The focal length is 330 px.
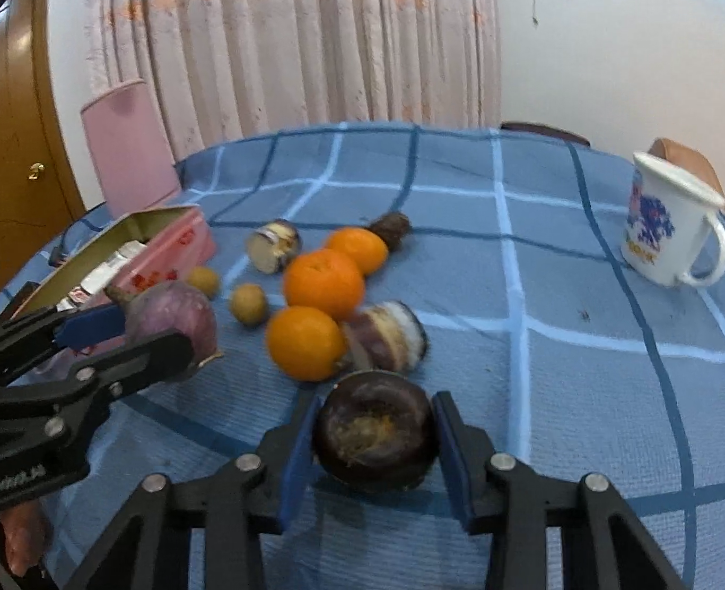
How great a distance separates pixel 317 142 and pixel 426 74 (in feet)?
5.32

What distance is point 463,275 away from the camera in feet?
0.71

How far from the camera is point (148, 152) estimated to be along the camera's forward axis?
394 millimetres

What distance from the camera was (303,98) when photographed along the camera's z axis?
116.2cm

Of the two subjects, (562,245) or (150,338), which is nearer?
(150,338)

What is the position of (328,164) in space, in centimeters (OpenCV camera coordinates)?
(-4.6, -17.4, 40.7)

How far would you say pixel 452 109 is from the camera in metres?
1.82

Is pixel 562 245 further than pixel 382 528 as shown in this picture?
Yes

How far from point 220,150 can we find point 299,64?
91.7 cm

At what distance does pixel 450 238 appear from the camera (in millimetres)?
257

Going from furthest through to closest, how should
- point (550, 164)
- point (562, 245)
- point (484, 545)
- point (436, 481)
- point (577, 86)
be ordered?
point (577, 86) → point (550, 164) → point (562, 245) → point (436, 481) → point (484, 545)

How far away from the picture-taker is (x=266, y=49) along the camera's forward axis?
38.70 inches

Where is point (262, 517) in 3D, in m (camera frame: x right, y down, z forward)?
(-0.024, 0.050, 0.059)

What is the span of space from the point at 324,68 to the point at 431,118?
817 millimetres

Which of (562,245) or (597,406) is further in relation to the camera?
(562,245)

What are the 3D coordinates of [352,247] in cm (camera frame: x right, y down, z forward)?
(-0.6, -3.1, 21.0)

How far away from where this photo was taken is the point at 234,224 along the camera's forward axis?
0.33m

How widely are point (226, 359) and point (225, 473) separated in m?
0.12

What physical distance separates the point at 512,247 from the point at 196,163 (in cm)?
52.2

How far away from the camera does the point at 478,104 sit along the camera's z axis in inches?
75.75

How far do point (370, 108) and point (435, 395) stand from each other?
1.58 metres

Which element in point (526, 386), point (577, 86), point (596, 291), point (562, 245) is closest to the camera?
point (526, 386)

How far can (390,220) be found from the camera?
9.29 inches
